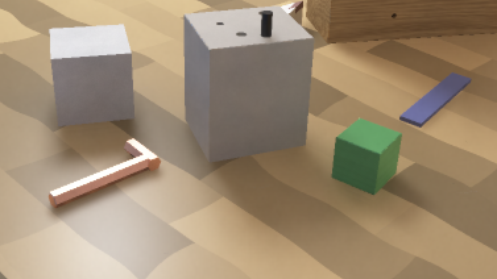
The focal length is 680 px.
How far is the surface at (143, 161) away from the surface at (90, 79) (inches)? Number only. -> 3
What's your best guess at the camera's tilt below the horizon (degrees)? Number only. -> 32
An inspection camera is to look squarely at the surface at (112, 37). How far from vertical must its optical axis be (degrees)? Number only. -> 0
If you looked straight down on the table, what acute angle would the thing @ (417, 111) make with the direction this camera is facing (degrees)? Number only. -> 37
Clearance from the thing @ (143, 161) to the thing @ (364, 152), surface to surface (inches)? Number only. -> 4
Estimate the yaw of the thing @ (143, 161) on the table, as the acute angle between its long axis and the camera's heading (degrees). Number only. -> 49
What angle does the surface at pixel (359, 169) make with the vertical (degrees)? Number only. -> 0
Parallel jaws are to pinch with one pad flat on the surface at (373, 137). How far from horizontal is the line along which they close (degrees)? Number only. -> 90
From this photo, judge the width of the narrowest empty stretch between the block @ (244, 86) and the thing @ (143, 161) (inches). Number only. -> 1
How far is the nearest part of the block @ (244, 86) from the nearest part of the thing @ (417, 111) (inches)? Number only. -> 3
